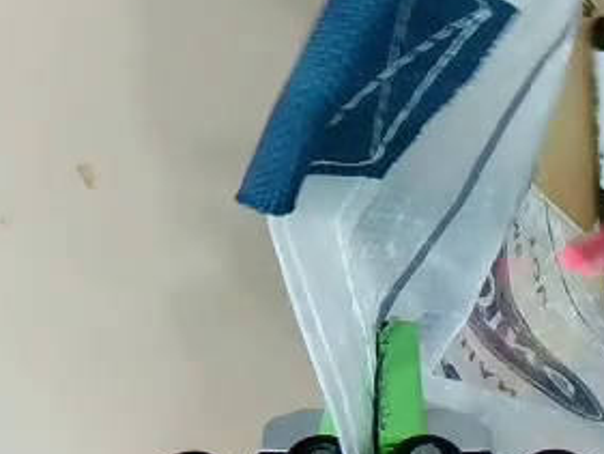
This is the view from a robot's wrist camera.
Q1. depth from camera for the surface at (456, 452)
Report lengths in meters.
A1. 0.105

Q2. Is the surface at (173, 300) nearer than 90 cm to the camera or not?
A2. yes

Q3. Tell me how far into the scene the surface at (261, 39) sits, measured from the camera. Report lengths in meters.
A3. 0.370

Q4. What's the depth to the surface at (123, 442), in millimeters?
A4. 400

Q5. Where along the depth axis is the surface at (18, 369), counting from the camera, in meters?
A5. 0.406

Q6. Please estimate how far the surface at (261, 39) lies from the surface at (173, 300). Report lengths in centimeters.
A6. 13.6

